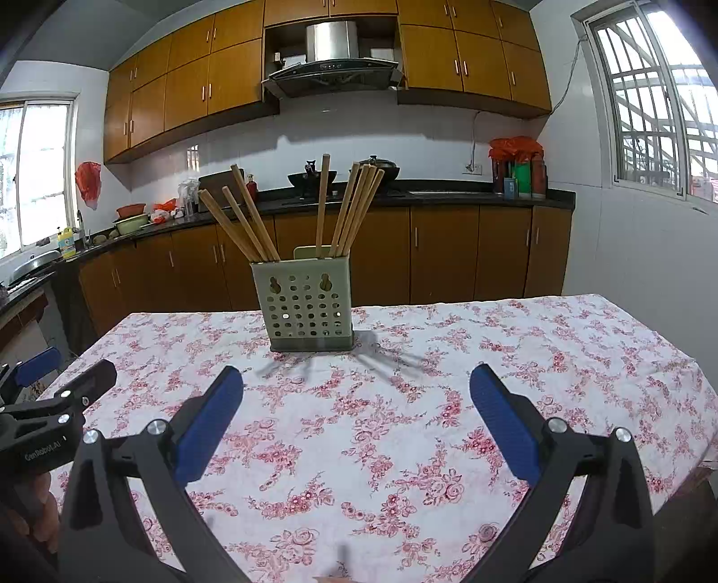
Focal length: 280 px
Could a parallel gripper set to 20 cm close around the pale perforated utensil holder at (305, 292)? Reply YES or NO.
Answer: YES.
